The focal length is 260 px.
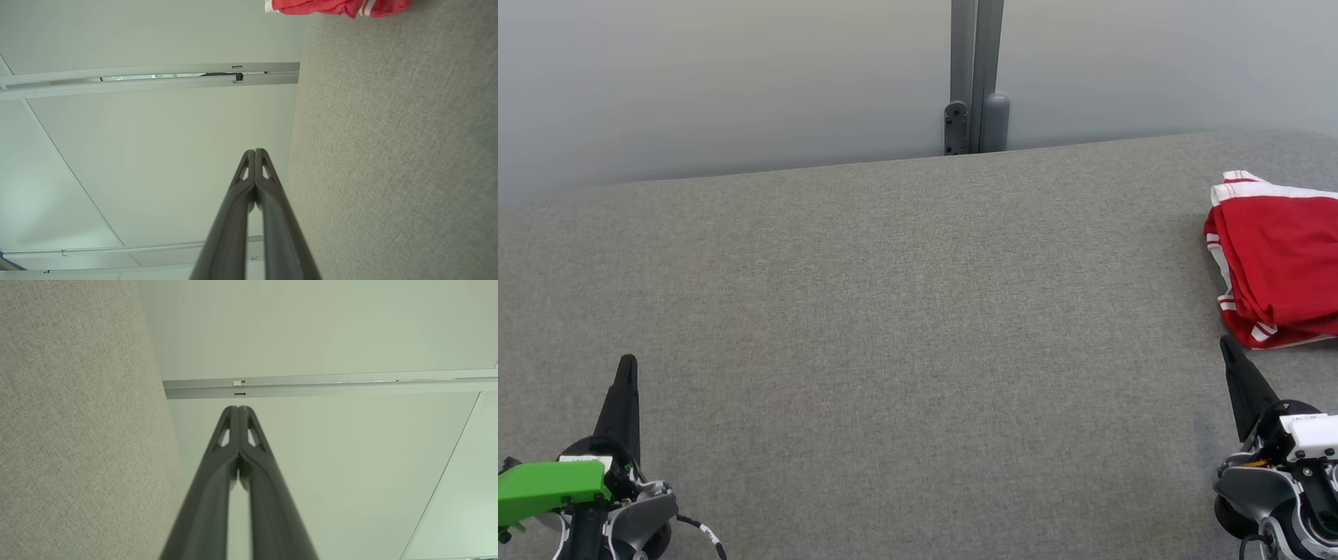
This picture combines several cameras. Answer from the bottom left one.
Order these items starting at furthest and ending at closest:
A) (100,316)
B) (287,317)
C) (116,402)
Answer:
(287,317), (116,402), (100,316)

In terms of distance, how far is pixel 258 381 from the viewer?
765mm

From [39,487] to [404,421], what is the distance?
93.9 cm

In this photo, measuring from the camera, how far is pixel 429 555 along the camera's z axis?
1290mm

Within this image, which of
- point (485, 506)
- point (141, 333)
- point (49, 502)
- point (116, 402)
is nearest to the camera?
point (49, 502)

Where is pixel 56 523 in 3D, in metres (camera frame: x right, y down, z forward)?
(-0.145, 0.079, 0.180)

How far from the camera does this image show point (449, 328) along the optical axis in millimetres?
674

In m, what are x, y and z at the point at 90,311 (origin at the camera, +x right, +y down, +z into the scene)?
(-0.147, -0.100, 0.213)

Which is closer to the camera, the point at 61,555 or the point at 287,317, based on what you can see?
the point at 61,555

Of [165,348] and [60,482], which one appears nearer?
[60,482]

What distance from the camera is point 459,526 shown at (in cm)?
116.5

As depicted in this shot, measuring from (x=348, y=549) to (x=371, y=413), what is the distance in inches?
30.61

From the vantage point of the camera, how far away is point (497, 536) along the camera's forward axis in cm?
120.6

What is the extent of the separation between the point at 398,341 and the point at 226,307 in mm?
471

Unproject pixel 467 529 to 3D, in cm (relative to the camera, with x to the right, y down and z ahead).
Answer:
(95.5, 47.7, 117.0)

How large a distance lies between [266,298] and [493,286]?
1.849ft

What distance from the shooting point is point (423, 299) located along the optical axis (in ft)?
2.036

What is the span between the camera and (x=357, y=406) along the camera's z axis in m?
0.814

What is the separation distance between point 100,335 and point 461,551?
5.637ft

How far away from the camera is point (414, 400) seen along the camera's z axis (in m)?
0.797

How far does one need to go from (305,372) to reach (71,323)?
0.648 m

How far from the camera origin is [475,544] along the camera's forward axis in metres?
1.245
